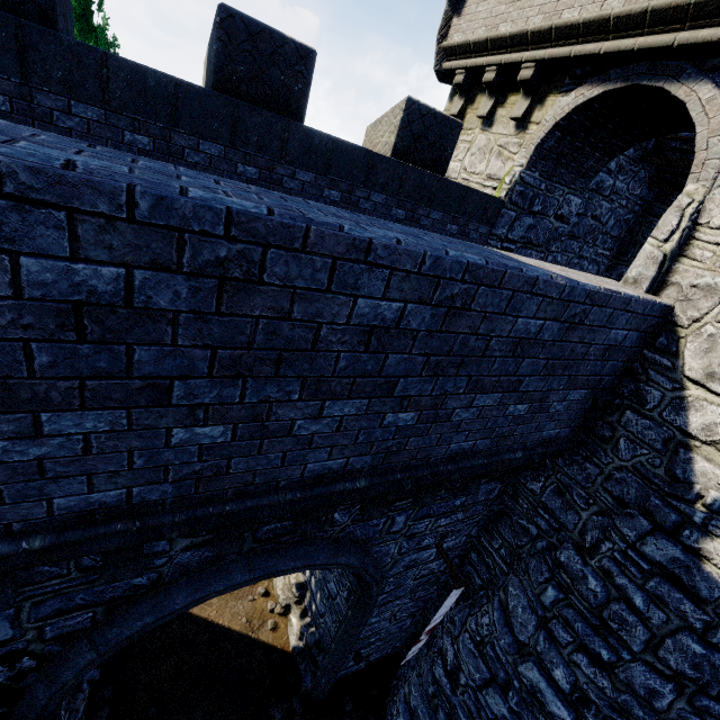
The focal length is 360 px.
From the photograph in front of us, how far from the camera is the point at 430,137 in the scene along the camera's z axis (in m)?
6.61

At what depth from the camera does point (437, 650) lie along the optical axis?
813 cm

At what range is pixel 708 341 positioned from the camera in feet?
15.6

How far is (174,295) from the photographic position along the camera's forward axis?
2.11m

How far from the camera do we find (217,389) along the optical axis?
2580 millimetres

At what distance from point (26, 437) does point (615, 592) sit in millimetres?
7284

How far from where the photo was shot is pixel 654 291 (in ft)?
17.2

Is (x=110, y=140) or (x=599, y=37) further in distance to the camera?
(x=599, y=37)

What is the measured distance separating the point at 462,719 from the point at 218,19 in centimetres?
1229

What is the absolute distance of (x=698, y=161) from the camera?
4.81 m

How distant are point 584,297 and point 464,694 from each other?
26.2 ft

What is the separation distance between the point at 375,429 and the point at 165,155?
4.36 meters

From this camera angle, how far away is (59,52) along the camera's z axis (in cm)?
379

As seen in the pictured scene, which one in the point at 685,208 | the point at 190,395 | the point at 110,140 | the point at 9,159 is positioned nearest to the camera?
the point at 9,159

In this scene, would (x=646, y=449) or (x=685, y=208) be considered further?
(x=646, y=449)

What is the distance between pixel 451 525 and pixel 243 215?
691 centimetres

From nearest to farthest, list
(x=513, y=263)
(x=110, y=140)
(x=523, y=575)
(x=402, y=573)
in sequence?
(x=513, y=263)
(x=110, y=140)
(x=523, y=575)
(x=402, y=573)

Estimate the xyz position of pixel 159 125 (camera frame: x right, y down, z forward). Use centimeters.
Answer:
(-248, -289, 444)

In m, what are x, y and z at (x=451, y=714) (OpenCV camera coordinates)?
(1.88, 7.28, 7.38)

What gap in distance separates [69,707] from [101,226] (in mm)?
9551

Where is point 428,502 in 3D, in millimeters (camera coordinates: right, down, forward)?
(1066, 2228, 5637)

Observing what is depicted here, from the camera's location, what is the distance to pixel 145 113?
4.33m
